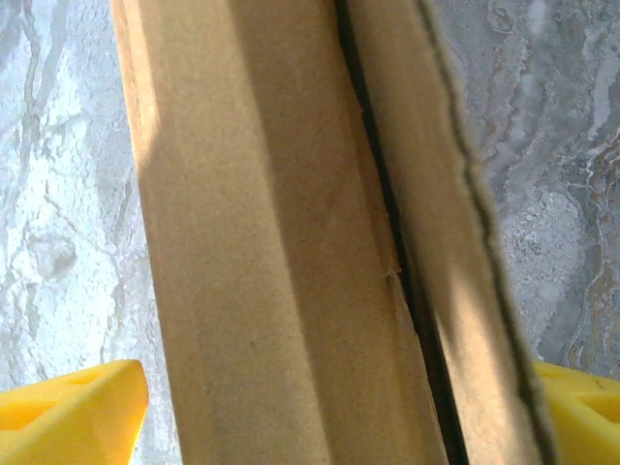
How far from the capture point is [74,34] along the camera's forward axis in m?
0.29

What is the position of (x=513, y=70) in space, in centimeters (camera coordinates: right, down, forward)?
(14.3, -11.5, 26.4)

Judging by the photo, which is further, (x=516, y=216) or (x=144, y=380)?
(x=516, y=216)

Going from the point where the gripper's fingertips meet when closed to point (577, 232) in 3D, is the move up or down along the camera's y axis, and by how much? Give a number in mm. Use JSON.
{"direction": "up", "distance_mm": 36}

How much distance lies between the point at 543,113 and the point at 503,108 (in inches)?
1.07

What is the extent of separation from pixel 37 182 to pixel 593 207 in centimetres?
37.8

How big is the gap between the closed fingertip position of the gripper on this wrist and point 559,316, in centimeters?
20.0

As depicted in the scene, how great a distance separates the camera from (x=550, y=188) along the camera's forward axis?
24.4 centimetres

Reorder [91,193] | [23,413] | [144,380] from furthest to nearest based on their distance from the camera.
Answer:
[91,193]
[144,380]
[23,413]

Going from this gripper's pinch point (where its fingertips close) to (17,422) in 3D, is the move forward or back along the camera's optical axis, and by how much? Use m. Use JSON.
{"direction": "back", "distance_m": 0.021}

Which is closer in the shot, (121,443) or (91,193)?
(121,443)

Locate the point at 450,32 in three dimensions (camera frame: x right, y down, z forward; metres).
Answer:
(0.102, -0.147, 0.274)

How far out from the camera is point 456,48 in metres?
0.27

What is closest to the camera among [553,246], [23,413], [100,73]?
[23,413]

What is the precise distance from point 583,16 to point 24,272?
0.43 m

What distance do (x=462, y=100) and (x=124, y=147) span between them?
241 millimetres

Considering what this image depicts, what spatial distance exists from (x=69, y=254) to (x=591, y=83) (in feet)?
1.24

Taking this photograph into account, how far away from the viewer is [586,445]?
61mm

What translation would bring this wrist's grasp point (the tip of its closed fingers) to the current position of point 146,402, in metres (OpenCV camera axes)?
(-0.043, 0.008, 0.002)

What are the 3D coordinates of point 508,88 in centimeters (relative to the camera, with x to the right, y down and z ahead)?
(13.7, -10.1, 26.1)

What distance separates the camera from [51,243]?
0.844 ft

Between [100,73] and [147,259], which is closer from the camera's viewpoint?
[147,259]

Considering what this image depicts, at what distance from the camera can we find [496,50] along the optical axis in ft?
0.88

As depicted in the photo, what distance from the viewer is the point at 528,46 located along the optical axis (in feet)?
0.88

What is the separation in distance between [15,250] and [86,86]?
130mm

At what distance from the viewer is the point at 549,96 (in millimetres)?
258

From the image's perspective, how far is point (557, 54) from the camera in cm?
26.5
